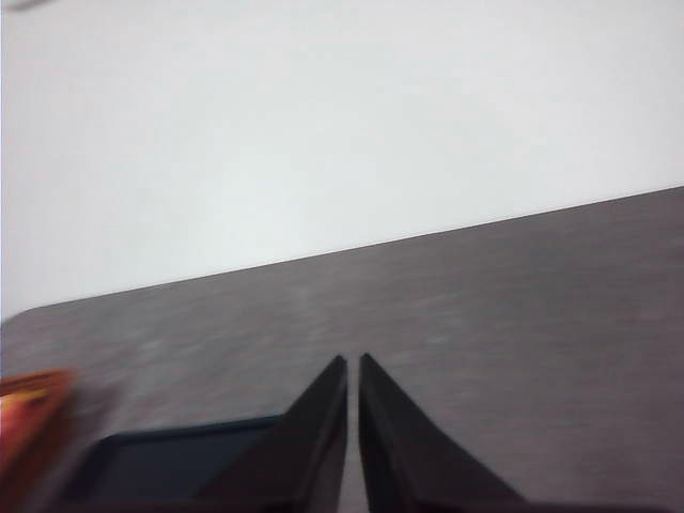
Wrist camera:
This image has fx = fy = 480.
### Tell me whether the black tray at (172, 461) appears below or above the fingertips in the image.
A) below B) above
A

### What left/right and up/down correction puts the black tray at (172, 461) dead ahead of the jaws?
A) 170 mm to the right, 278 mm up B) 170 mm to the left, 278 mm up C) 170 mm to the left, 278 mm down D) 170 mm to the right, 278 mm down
C

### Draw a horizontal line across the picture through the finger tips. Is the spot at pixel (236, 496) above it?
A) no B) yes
A

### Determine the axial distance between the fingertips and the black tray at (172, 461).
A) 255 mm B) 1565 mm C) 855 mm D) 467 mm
A

